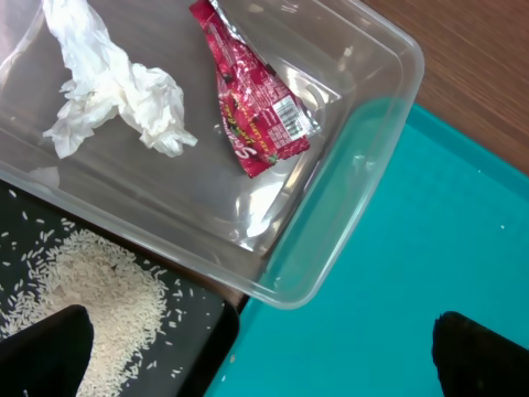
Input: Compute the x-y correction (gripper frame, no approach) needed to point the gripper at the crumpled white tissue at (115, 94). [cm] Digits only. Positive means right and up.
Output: (-10.2, 3.0)
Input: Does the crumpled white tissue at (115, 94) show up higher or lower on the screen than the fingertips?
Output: higher
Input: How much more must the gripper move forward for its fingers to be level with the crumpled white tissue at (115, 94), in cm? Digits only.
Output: 18.1
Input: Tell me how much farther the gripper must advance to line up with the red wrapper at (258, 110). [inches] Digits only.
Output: 8.4
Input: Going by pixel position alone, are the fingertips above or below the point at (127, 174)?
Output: below
